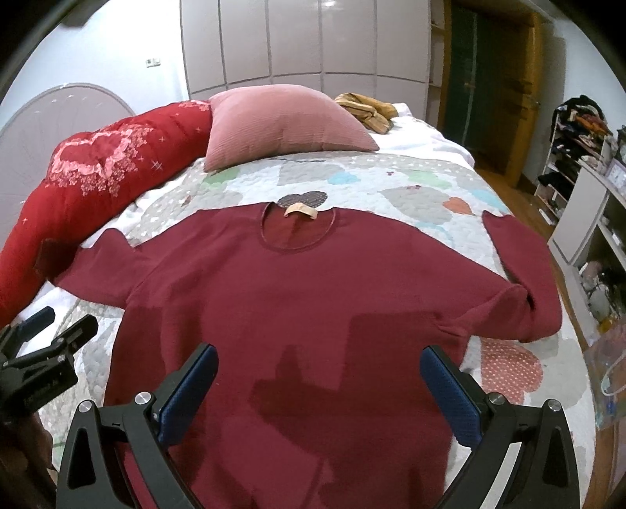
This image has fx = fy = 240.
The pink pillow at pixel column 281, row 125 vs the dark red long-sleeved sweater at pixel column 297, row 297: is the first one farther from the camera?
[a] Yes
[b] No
a
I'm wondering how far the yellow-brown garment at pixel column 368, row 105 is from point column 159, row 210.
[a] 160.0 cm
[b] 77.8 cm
b
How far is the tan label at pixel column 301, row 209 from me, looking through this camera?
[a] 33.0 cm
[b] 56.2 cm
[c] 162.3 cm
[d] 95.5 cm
a
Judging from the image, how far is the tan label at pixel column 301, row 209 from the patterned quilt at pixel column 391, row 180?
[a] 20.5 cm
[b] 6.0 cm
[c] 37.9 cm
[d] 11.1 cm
a
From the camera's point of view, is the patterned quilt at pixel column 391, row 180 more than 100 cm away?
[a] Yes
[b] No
b
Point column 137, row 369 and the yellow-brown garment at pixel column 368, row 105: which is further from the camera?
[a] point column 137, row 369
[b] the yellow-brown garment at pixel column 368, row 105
b
